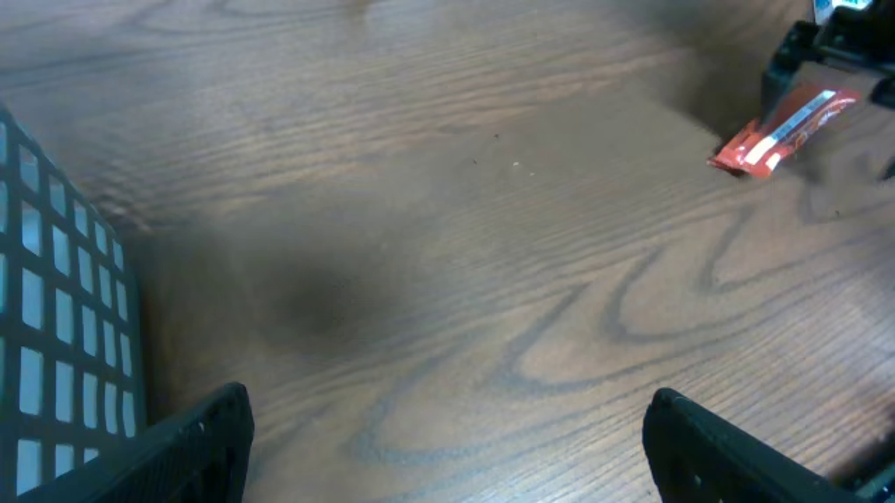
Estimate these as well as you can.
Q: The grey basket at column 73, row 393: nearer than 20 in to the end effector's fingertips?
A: Yes
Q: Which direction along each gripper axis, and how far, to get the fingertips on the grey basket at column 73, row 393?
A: 6.7 in left, 2.9 in down, 3.3 in forward
